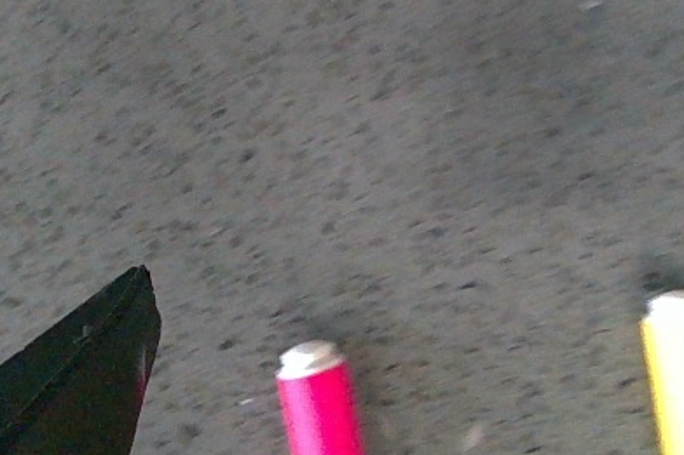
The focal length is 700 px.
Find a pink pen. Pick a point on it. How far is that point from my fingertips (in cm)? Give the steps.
Where the fingertips would meet: at (428, 291), depth ≈ 10.0 cm
Pink pen: at (313, 379), depth ≈ 14.9 cm
Forward = object depth - fingertip depth = 14.9 - 10.0 = 4.9 cm
Right of the fingertips ≈ -2.1 cm
Down from the fingertips ≈ 3.0 cm
Total distance = sqrt(forward^2 + right^2 + down^2) = sqrt(4.9^2 + (-2.1)^2 + 3.0^2) = 6.1 cm
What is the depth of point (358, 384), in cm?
16.1
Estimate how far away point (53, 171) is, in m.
0.174
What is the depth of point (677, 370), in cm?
14.7
